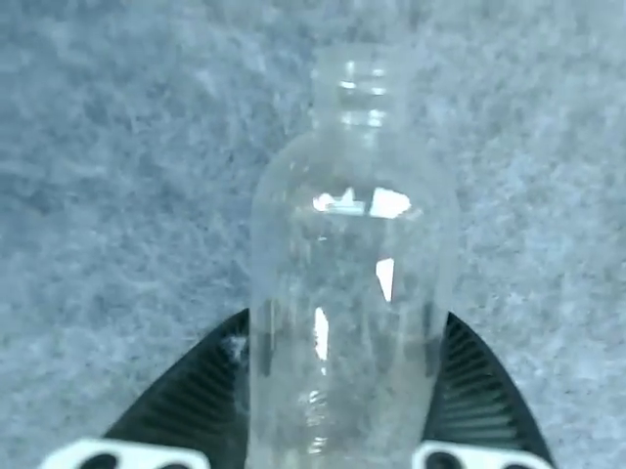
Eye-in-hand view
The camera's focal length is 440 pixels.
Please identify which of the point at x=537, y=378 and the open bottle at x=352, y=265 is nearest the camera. The open bottle at x=352, y=265
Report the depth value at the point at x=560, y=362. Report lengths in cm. 12.5 cm
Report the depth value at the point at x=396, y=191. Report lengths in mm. 101 mm
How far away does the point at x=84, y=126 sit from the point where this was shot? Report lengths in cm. 9.9 cm
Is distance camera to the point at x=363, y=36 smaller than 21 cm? Yes
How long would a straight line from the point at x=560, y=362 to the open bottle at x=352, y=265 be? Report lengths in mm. 70 mm
